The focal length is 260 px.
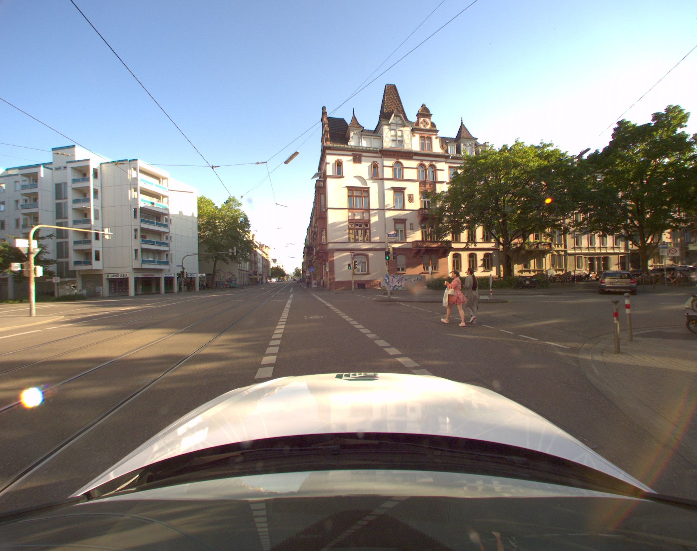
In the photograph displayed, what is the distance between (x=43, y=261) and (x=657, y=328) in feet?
176

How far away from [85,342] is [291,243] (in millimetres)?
49157

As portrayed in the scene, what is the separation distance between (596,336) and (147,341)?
450 inches

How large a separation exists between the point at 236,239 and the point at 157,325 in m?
49.7

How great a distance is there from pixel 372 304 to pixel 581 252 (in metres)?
41.4

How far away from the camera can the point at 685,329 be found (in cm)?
678

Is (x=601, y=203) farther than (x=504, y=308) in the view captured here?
Yes

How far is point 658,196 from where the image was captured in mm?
21988

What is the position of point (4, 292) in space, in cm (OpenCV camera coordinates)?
(-5281, 275, 3949)

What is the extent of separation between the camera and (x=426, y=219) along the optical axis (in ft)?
110

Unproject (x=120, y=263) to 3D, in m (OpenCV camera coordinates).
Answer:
(-31.54, -1.35, 35.27)

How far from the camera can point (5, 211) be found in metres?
39.2

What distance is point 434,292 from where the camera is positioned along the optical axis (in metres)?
23.6

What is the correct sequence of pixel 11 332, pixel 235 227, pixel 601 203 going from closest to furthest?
1. pixel 11 332
2. pixel 601 203
3. pixel 235 227

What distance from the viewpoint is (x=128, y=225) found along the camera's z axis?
35.1 meters

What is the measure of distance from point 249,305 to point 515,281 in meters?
22.2

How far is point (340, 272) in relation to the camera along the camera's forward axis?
31.1 metres

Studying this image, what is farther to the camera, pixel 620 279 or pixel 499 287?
pixel 499 287

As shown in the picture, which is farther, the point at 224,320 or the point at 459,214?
the point at 459,214

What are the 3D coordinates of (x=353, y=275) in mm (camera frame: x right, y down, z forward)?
(43, 173, 31453)

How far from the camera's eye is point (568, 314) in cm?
951

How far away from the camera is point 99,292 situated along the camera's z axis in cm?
3575

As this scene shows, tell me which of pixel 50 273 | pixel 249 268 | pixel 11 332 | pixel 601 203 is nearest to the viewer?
pixel 11 332
